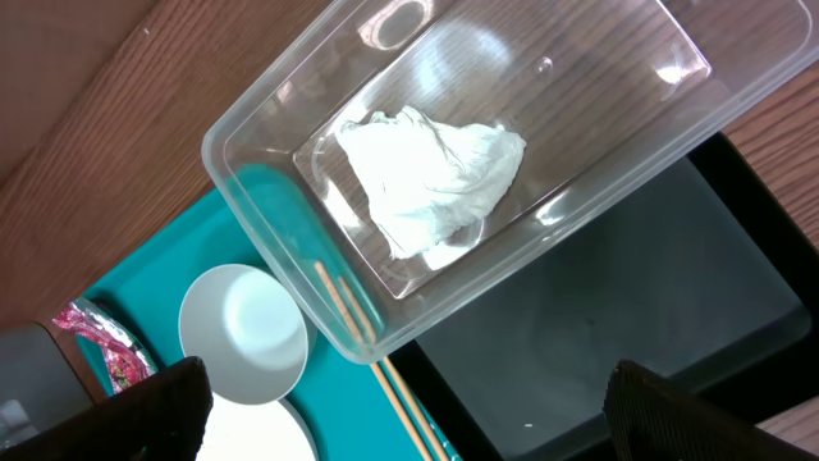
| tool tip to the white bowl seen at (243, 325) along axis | 241 millimetres |
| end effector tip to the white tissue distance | 228 millimetres |
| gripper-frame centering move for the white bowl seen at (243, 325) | Left 153 millimetres; down 172 millimetres |
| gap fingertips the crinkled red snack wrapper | 433 millimetres |
